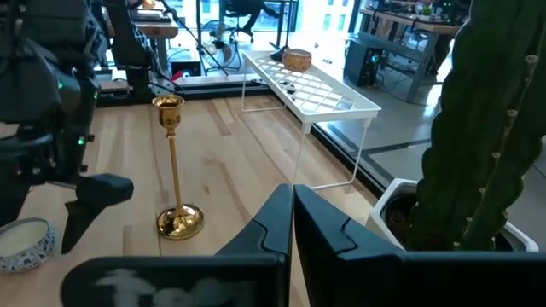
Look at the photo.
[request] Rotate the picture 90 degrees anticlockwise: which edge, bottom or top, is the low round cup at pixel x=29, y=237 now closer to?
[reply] bottom
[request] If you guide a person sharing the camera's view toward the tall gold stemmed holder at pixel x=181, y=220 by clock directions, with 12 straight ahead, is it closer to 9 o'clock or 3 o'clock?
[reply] 9 o'clock
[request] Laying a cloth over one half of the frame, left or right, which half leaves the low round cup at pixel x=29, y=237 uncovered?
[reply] right
